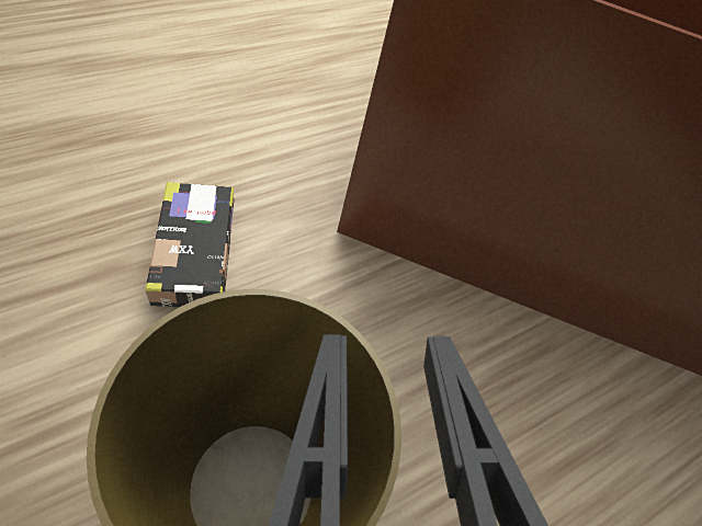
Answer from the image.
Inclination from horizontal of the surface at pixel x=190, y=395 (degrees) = 84
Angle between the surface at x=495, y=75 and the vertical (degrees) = 0
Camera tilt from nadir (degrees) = 33
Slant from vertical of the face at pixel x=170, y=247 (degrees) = 90
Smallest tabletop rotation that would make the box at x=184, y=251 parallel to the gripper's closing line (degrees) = 88
